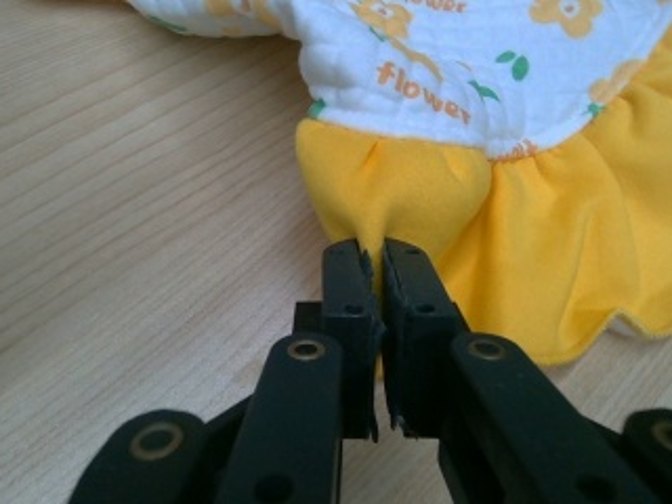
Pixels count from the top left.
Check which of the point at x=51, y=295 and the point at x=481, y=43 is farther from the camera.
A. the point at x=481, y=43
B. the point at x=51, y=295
A. the point at x=481, y=43
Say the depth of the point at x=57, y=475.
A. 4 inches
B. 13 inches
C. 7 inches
A. 4 inches
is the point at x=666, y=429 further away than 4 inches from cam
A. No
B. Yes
A. No
